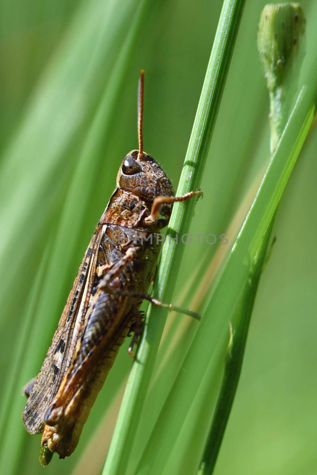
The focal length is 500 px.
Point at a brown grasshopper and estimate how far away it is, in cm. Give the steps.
Pixel: (102, 301)
Endpoints: (42, 461), (142, 71)
Span in pixels = √((142 - 42)² + (461 - 71)²) = 403 px
Real span ≈ 2.5 cm
Distance from the camera = focal length · real span / span in pixels = 500 · 2.5 / 403 = 3.1 cm
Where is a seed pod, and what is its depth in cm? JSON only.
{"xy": [280, 40], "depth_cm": 2.4}
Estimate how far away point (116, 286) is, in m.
0.031
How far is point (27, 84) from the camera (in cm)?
4.2
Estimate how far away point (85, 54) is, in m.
0.032
